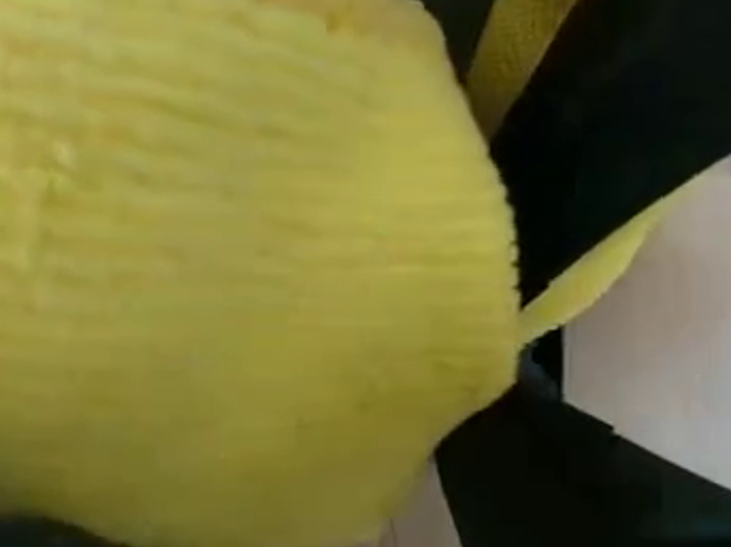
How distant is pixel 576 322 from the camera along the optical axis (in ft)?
0.539

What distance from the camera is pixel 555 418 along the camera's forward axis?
0.081 metres

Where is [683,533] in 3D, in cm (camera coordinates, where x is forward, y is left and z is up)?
(5.7, -2.4, -2.0)

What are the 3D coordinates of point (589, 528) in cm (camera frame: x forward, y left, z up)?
(6.5, -2.0, -2.3)

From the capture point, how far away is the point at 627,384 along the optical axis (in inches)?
6.47

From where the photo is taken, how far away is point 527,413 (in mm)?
82

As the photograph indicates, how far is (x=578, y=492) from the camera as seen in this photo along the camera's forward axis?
2.64 inches

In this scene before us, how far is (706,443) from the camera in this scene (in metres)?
0.165

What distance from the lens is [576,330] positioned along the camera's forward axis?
16.4 centimetres

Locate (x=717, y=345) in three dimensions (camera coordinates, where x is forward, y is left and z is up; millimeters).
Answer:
(172, -80, -17)

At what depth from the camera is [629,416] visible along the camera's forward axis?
162 mm

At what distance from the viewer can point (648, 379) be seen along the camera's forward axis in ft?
0.544
